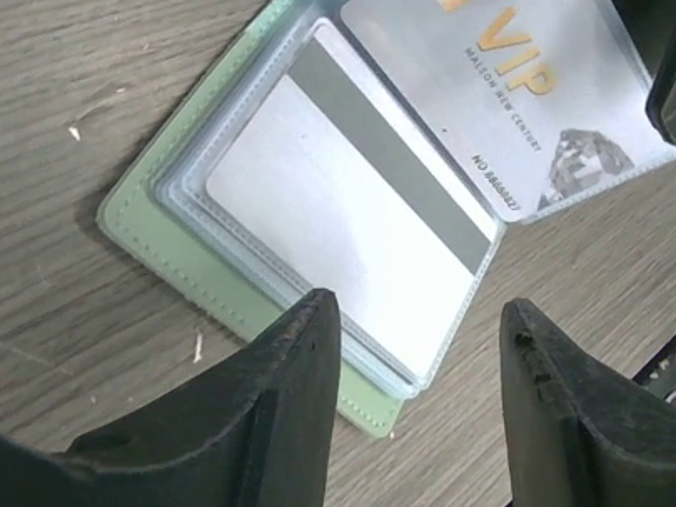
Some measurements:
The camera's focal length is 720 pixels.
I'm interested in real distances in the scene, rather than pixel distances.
As the crow flies, pixel (476, 327) to pixel (192, 471) is 185 mm.
In this image, the depth of pixel (476, 327) is roughly 238 mm.
In the comparison between pixel (192, 471) and pixel (30, 339), the closer to the camera is pixel (192, 471).
Between pixel (641, 346) and pixel (386, 422), the one that lies farther from the camera is pixel (641, 346).
